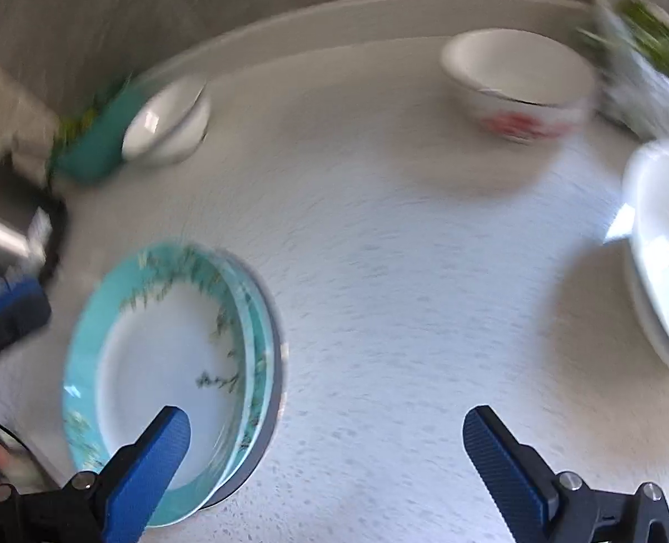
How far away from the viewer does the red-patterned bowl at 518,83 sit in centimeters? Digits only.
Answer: 24
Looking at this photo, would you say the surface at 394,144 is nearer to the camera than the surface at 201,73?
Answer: Yep
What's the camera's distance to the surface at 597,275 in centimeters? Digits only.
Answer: 16
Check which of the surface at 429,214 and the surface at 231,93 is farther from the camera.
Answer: surface at 231,93
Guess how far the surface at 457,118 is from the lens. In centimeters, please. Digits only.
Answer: 25
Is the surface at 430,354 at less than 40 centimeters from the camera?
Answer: Yep
